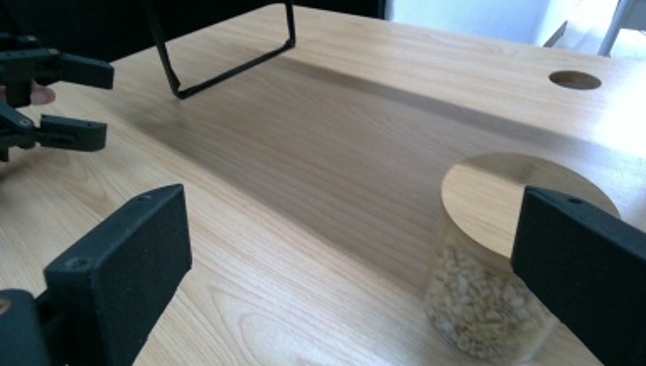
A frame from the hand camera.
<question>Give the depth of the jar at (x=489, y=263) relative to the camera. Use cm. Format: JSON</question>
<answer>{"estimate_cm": 14.1}</answer>
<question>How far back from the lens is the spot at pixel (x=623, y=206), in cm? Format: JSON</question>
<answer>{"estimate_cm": 25.8}</answer>
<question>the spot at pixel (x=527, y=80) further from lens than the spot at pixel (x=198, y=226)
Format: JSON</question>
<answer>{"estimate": true}</answer>
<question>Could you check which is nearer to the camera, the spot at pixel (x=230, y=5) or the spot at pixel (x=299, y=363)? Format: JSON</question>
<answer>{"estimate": "spot at pixel (x=299, y=363)"}</answer>
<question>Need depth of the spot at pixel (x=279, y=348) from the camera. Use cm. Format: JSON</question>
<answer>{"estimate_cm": 19.5}</answer>
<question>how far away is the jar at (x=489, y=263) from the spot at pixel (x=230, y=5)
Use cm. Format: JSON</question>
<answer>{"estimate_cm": 158.7}</answer>
